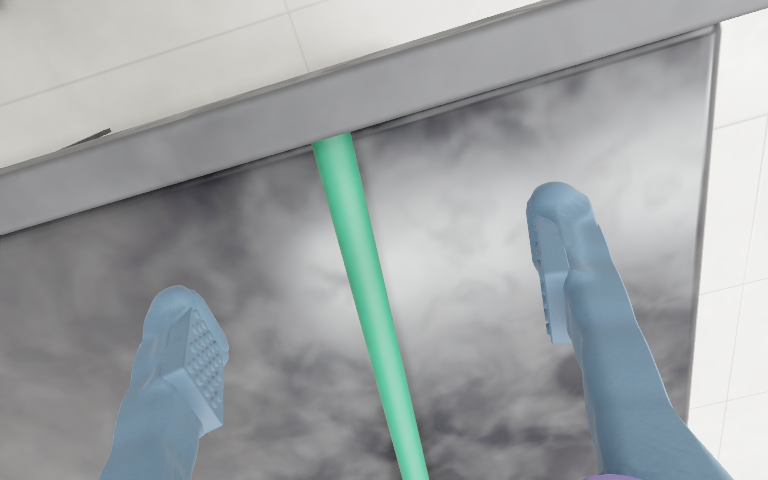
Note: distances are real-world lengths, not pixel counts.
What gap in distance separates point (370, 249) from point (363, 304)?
0.091 ft

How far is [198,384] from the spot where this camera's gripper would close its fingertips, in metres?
0.056

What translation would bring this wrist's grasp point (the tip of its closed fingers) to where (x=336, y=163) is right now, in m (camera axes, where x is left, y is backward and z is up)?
(0.013, -0.027, 0.039)

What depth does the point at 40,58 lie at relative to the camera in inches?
41.18

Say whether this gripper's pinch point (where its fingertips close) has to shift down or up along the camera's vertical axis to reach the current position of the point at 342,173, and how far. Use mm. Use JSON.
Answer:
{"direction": "up", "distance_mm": 36}

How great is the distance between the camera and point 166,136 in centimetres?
14.1

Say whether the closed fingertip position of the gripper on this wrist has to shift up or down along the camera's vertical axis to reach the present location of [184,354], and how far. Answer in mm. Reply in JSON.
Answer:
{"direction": "down", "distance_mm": 18}

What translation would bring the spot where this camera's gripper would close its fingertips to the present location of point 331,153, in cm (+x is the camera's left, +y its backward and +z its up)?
(1.4, -2.5, 4.3)

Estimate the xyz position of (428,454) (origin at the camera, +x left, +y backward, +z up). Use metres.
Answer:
(-0.028, -0.269, -0.135)

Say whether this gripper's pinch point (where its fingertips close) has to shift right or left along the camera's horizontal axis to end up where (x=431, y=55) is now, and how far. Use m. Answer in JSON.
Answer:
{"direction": "right", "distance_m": 0.020}

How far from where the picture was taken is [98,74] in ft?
3.508

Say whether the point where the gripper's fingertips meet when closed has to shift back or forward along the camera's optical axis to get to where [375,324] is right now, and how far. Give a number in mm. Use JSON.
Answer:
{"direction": "forward", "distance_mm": 63}

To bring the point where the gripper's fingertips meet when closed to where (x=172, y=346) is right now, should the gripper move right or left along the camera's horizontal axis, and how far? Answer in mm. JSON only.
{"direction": "left", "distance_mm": 49}

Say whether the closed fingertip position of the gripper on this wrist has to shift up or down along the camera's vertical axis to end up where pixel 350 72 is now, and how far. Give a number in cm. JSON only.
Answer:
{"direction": "up", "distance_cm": 6.3}

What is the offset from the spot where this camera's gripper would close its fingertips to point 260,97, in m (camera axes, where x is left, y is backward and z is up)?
(0.035, -0.003, 0.056)

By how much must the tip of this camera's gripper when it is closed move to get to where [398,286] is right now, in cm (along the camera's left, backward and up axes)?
(-1.2, -7.4, -1.3)

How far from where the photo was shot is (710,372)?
65.78 inches

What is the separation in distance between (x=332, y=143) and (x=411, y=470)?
0.635 ft

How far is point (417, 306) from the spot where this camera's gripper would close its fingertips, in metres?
0.086
